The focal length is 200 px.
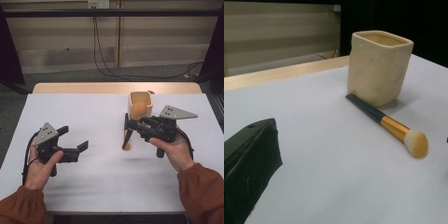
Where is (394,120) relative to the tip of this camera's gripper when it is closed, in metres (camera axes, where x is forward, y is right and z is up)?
(0.177, 0.064, -0.006)

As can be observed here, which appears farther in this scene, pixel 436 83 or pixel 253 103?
pixel 436 83

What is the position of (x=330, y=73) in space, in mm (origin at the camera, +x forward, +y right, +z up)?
(448, -10, 85)

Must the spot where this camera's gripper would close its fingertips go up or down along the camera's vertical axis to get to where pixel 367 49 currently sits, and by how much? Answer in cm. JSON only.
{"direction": "up", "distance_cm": 10.1}

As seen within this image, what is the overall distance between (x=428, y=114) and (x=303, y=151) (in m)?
0.23

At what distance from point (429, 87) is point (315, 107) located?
267 mm

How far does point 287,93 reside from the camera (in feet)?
1.19

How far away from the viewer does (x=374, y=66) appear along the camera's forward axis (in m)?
0.30

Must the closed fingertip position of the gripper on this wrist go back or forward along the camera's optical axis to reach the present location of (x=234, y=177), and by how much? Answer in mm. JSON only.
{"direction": "back", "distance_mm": 46}

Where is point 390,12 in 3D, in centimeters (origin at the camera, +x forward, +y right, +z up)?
(105.0, 29.2, 53.0)

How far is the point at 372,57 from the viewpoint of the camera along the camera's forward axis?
29.7 centimetres

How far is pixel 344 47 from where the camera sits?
1.36 m

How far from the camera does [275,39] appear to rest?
4.809 ft

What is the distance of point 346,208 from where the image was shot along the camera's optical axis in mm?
195

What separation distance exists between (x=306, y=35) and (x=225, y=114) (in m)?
1.41

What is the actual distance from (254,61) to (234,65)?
0.13 metres

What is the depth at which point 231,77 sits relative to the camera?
0.44 meters

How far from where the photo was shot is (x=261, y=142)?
81 millimetres

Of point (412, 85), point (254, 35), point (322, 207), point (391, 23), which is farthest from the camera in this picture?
point (254, 35)

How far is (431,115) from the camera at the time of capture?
13.47 inches

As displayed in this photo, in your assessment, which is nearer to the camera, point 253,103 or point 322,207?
point 322,207

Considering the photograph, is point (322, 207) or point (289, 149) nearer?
point (322, 207)

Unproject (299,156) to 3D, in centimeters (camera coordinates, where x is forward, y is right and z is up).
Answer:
(24.6, -4.3, -5.3)

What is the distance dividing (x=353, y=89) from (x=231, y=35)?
4.072ft

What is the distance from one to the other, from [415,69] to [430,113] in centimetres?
21.0

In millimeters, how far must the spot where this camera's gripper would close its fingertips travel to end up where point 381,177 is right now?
138

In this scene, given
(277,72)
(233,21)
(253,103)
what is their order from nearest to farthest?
(253,103), (277,72), (233,21)
